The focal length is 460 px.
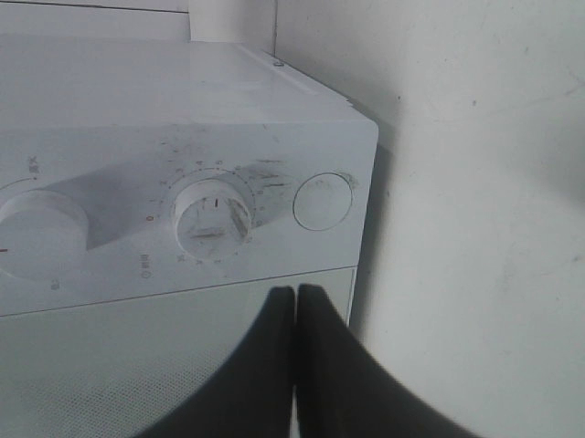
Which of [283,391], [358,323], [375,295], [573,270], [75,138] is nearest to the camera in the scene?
[283,391]

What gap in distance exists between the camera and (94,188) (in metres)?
0.21

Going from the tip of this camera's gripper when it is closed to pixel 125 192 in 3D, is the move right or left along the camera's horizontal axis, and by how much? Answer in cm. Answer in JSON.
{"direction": "left", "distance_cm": 7.8}

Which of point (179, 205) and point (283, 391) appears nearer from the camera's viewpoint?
point (283, 391)

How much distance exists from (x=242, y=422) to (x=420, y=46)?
22.1 centimetres

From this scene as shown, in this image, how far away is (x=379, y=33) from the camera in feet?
0.90

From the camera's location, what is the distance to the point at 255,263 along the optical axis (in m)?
0.26

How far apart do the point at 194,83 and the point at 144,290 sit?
0.435 feet

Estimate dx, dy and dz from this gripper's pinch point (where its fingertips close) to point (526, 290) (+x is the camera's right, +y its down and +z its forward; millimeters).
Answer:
(93, 4, 63)

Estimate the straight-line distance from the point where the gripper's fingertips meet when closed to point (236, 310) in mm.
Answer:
152

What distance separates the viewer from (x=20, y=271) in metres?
0.20

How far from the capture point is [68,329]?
9.23 inches

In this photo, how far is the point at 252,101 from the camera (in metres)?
0.26

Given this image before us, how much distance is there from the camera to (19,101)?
0.715ft

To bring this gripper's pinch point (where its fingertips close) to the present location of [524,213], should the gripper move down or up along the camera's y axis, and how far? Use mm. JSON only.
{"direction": "up", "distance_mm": 27}

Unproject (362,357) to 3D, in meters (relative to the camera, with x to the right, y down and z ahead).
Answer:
(0.013, 0.028, 0.083)

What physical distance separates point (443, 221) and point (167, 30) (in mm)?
842

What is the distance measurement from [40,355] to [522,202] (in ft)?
0.78

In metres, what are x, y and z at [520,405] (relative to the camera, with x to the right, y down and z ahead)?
(0.094, 0.085, 0.191)

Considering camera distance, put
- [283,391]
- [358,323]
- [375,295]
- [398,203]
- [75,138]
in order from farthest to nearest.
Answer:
[358,323] → [375,295] → [398,203] → [75,138] → [283,391]

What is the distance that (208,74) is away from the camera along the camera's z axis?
1.062 ft

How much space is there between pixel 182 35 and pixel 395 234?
801 mm

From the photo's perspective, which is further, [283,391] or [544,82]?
[544,82]

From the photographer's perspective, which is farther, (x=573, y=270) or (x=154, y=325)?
(x=154, y=325)

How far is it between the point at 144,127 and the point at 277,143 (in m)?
0.06

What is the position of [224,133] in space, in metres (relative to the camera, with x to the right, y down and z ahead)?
(-0.032, -0.032, 0.218)

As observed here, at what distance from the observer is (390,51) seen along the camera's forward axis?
0.869ft
